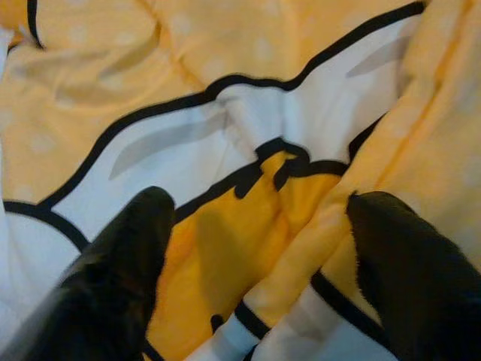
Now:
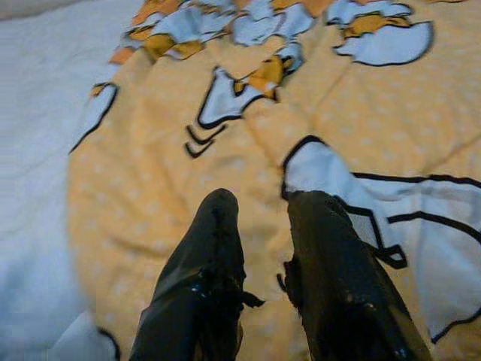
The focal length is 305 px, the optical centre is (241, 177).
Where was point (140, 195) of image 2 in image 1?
out of view
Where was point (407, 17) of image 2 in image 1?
out of view
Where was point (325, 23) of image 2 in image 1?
out of view
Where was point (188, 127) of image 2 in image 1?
out of view
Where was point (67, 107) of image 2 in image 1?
out of view
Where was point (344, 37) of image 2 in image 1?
out of view
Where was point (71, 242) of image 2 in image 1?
out of view
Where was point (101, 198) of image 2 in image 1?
out of view
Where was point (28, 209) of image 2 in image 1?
out of view
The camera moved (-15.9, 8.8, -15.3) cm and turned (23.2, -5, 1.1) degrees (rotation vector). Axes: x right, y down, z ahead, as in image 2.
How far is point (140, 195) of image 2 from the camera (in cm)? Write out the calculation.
In image 1: out of view, so can't triangulate
Depth by eye ≈ 29.0 cm
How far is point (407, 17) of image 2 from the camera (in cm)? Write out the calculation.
In image 1: out of view, so can't triangulate
Depth by eye ≈ 43.2 cm
